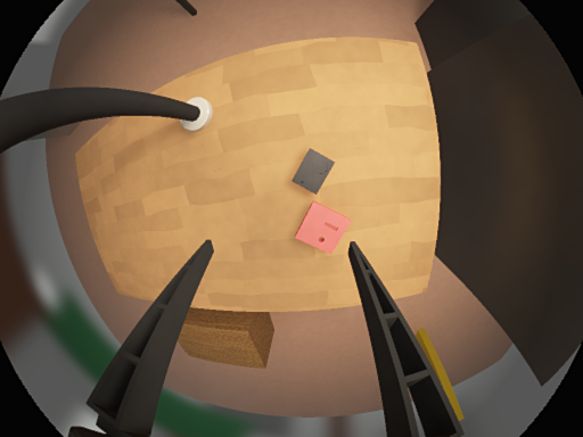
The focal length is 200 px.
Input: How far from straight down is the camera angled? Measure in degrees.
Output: 19
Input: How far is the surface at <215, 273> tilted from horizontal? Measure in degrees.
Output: 0
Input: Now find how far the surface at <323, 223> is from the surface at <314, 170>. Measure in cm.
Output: 12.6
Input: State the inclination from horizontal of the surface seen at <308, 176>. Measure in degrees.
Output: 1
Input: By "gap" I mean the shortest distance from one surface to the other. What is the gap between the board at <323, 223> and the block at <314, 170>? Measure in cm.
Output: 1.8
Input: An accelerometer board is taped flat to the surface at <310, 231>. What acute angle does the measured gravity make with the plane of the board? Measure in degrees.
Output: 90
